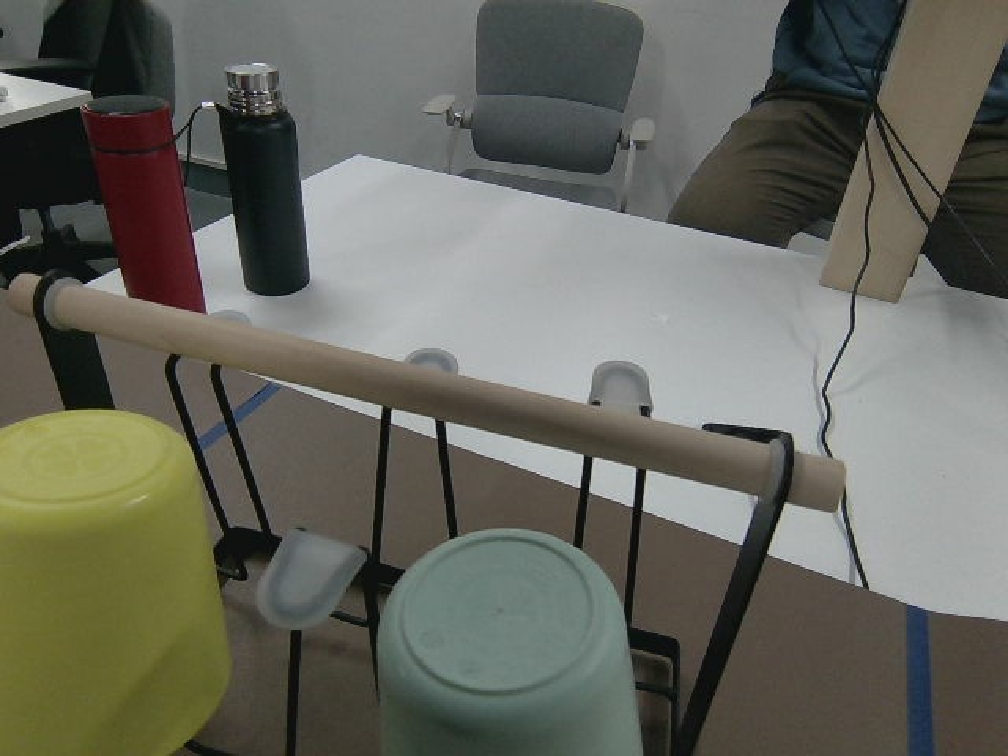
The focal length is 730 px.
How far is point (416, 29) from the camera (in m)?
2.29
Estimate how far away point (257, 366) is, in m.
0.21
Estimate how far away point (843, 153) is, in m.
1.14
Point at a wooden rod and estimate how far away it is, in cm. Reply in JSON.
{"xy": [652, 444], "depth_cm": 19.0}
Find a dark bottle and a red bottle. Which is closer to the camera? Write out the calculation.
Dark bottle: at (257, 125), depth ≈ 69.3 cm
Red bottle: at (128, 126), depth ≈ 56.1 cm
Comparison: 56.1 < 69.3
Answer: red bottle
